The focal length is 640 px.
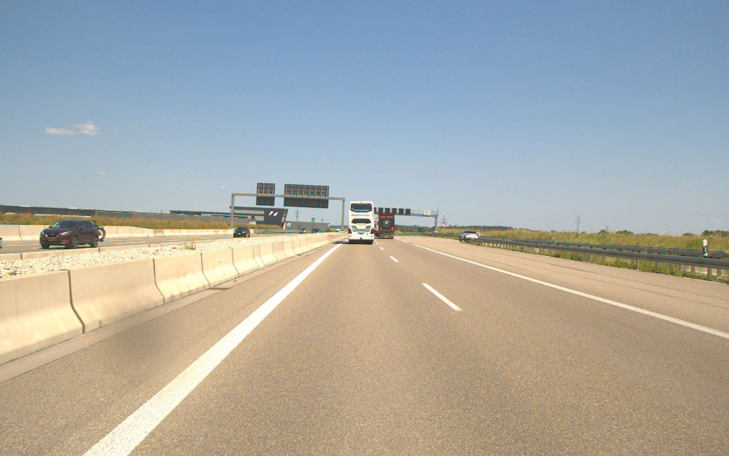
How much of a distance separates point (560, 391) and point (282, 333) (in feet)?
14.2

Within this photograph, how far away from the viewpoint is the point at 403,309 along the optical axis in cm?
1209

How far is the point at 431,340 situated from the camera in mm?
8836

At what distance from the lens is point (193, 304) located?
1261 cm

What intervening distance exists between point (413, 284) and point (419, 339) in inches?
350

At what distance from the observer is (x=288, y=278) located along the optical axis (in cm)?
1897

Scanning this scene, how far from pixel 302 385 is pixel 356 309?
5752mm

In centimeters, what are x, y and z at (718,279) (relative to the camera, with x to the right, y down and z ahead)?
(1172, 162, 2103)

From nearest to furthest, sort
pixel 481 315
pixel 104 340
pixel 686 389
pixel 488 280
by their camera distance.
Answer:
pixel 686 389, pixel 104 340, pixel 481 315, pixel 488 280

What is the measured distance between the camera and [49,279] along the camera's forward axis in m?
8.34

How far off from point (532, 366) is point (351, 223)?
53802 millimetres

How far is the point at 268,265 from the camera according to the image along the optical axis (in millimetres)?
24956

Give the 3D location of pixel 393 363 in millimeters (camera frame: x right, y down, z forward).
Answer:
(336, 1471, 7266)

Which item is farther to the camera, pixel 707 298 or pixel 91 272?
pixel 707 298

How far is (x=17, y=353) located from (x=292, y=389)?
135 inches

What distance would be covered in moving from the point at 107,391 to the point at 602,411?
439 centimetres

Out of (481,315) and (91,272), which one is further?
(481,315)

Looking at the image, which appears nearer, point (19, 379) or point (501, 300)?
point (19, 379)

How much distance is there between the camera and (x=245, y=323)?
33.2ft

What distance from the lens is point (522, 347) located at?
8283 mm

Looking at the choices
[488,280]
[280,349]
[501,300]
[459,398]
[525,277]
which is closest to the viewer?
[459,398]

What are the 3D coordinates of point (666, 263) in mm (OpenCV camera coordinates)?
(12754, 1445, 26823)

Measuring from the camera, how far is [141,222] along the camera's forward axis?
79.9 metres
